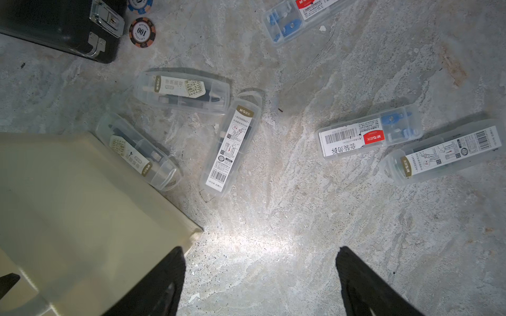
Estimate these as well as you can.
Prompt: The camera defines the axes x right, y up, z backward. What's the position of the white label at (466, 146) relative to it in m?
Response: [0.261, 0.012, -0.219]

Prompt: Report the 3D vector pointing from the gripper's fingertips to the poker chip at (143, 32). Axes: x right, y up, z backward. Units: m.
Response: [-0.169, 0.223, -0.169]

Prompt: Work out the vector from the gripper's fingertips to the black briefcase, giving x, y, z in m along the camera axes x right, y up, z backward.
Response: [-0.215, 0.194, -0.116]

